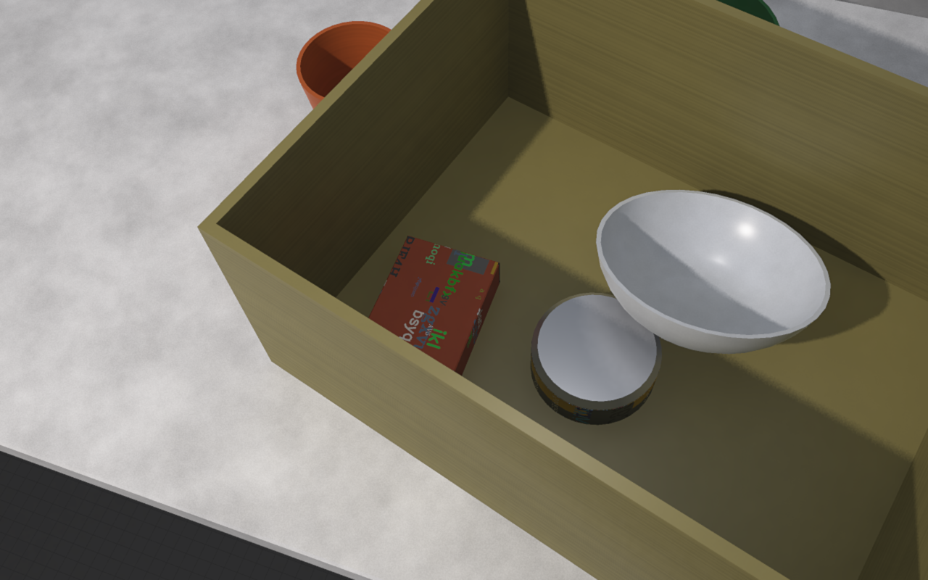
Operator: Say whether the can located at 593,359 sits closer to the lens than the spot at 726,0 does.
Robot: yes
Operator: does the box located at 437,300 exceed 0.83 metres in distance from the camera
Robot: no
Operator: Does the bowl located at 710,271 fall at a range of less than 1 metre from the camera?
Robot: yes
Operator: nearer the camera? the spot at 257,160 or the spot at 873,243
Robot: the spot at 873,243
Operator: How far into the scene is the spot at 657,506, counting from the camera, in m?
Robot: 0.383 metres
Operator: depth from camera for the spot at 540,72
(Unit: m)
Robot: 0.676 metres
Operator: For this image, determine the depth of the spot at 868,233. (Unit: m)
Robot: 0.598 metres
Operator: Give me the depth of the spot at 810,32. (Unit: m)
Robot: 0.749 metres
